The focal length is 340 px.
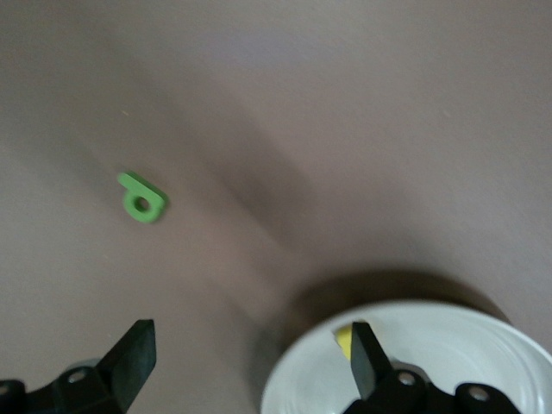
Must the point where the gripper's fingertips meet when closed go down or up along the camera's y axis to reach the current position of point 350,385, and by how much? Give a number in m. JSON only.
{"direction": "down", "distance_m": 0.068}

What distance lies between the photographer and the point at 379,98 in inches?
7.25

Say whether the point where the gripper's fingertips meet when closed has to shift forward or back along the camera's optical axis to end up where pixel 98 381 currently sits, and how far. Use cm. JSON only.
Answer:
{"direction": "back", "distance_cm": 5.9}

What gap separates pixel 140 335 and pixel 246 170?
11.0 centimetres

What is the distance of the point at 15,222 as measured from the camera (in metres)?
0.24

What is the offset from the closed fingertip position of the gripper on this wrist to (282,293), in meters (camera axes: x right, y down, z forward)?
(0.014, -0.001, 0.064)

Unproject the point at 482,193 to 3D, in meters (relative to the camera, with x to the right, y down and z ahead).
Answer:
(0.119, -0.009, 0.192)

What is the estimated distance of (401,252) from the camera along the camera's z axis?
208 mm

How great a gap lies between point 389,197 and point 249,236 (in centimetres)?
9.1

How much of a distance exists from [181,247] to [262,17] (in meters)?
0.15

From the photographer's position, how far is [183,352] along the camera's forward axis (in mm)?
255

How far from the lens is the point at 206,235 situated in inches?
8.76

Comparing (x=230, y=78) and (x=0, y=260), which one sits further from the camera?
(x=0, y=260)

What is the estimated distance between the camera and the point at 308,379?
9.44 inches

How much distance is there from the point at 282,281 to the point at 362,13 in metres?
0.17

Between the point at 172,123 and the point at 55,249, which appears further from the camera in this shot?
the point at 55,249

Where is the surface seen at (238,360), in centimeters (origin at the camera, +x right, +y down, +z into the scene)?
(-3.0, 11.5, 25.1)

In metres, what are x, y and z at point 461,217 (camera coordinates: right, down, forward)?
(0.109, 0.006, 0.198)

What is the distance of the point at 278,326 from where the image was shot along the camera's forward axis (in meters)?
0.24

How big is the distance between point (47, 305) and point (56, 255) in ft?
0.16

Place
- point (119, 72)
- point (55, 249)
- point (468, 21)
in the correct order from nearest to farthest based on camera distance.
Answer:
1. point (468, 21)
2. point (119, 72)
3. point (55, 249)

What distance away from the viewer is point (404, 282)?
0.21m

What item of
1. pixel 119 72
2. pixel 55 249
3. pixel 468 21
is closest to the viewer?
pixel 468 21

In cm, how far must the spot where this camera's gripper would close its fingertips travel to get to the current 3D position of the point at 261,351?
9.3

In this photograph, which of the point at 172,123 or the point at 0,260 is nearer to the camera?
the point at 172,123

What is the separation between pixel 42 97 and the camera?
20.8 cm

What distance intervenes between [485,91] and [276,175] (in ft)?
0.40
